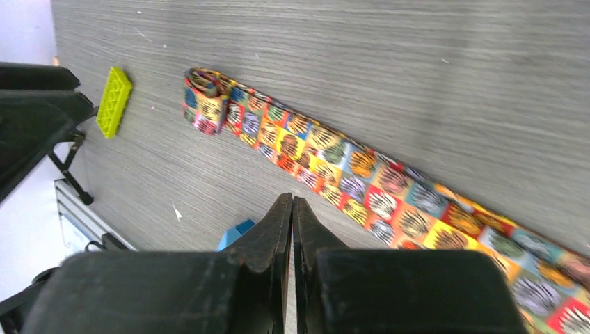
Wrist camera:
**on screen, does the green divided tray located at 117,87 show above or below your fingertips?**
above

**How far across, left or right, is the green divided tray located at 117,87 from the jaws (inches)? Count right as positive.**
-8.3

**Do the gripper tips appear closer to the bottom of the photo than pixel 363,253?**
no

